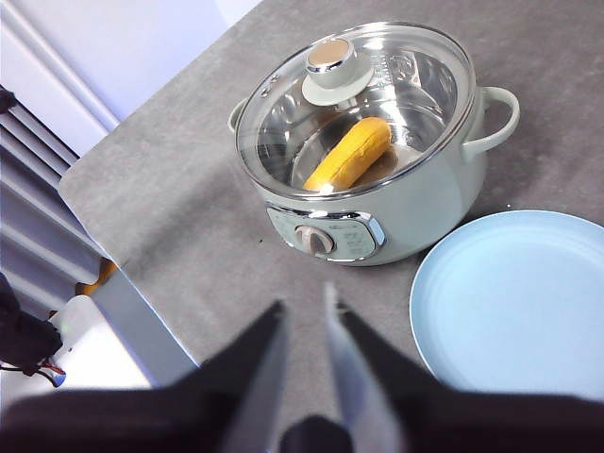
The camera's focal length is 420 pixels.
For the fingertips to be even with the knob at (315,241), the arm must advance 253 mm.
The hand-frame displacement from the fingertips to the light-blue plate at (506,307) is 178 mm right, 136 mm down and 216 mm forward.
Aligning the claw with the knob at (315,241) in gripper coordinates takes 6 mm right and 87 mm down.
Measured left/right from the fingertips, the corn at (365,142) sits 61 mm right.
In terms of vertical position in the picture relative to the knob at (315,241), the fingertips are further down.
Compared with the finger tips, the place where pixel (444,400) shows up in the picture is lower.
